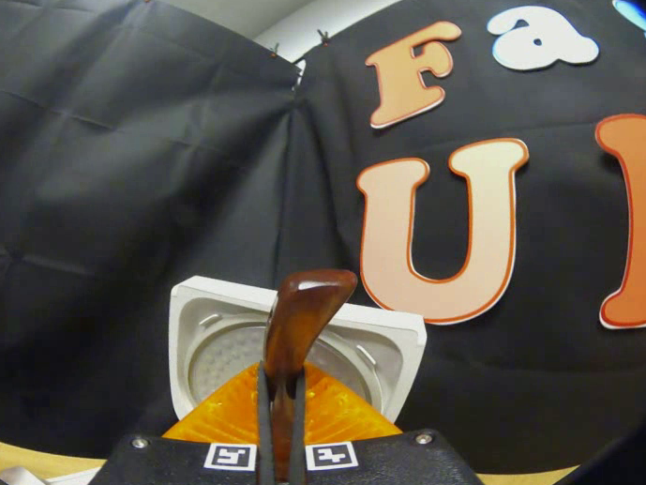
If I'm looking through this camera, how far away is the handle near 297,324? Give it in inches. 4.3 inches
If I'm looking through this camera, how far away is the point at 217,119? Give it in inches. 30.4 inches
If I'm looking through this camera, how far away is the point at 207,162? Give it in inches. 30.5 inches
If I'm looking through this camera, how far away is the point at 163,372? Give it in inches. 28.3 inches
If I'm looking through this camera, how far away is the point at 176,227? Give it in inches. 30.4 inches
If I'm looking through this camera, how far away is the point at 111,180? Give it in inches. 24.2 inches
